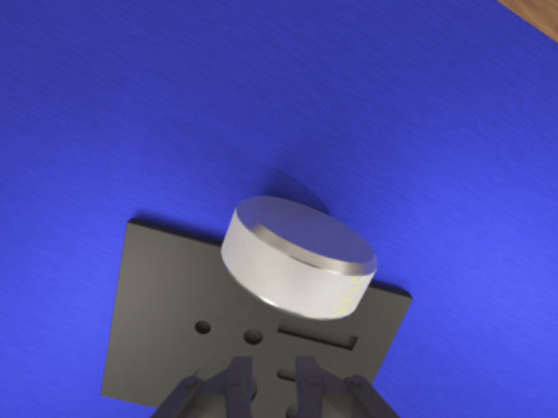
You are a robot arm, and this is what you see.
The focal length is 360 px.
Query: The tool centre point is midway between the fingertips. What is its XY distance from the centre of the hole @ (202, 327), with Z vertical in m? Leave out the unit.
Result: 0.08
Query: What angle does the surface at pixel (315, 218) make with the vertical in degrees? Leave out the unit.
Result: 0
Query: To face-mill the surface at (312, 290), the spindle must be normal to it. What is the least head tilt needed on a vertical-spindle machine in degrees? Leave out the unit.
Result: 5
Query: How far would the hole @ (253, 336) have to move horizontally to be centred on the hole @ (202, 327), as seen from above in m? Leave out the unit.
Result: 0.04
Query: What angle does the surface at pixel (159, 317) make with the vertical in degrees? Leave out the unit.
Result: 90
